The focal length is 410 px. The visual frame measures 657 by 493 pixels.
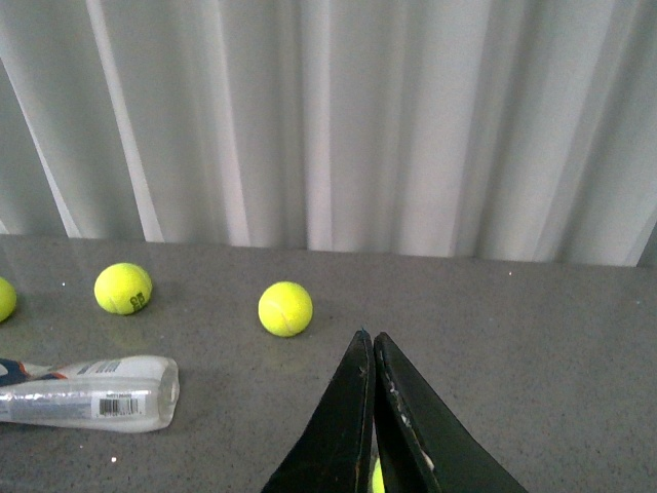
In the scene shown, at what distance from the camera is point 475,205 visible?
688mm

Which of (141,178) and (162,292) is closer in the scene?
(162,292)

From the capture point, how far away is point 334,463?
2.39 inches

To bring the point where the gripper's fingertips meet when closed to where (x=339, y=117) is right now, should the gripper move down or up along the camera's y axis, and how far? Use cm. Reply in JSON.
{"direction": "up", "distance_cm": 21.6}

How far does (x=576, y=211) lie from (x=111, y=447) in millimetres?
738

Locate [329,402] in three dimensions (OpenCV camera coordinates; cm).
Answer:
(0.0, 2.7, 7.4)

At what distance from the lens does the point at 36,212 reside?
29.75 inches

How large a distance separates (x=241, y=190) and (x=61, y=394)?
0.391m

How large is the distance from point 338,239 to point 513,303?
0.294 meters

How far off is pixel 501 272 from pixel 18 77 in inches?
30.99

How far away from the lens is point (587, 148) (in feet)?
2.014

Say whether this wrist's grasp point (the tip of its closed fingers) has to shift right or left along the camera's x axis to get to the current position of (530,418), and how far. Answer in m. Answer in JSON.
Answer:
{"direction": "right", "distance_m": 0.202}

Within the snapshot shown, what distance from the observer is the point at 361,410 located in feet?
0.238

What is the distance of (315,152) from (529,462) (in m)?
0.474

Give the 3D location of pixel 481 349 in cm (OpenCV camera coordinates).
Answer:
(19.2, 12.3, 51.0)

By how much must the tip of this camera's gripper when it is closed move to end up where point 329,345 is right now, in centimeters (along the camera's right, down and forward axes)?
(-0.8, 9.5, 41.3)

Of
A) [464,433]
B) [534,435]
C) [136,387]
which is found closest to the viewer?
[464,433]

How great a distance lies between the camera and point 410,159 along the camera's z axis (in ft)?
2.103

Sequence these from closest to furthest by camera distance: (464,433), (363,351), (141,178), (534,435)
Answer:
(464,433)
(363,351)
(534,435)
(141,178)

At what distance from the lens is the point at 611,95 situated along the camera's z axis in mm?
573

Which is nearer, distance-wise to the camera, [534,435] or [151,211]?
[534,435]

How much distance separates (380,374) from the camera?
8.4 cm

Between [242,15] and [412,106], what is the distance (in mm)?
263

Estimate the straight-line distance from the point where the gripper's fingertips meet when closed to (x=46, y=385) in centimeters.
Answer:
38.4

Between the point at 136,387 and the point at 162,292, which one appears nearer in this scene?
the point at 136,387

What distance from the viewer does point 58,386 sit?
36.3 cm

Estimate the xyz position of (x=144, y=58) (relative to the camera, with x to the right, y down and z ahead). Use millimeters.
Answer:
(-263, -276, 577)
